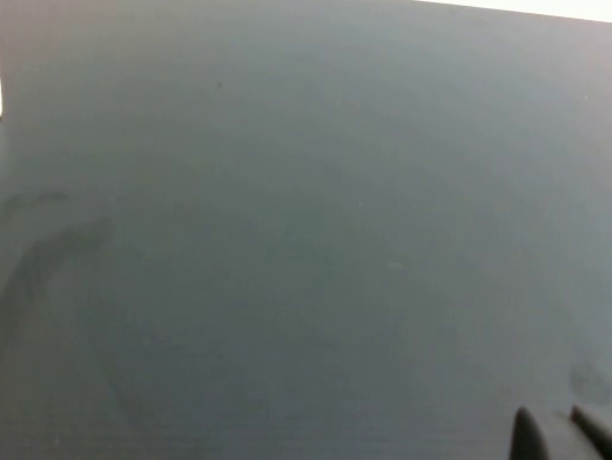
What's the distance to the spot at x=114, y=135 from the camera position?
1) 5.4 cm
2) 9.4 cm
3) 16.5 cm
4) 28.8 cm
4

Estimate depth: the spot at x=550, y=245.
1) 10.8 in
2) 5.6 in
1

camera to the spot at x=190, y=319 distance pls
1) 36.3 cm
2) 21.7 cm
2

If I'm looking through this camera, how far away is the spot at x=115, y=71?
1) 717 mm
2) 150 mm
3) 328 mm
3

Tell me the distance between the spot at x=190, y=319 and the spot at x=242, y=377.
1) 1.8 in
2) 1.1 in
2

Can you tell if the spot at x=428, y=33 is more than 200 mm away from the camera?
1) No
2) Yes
2

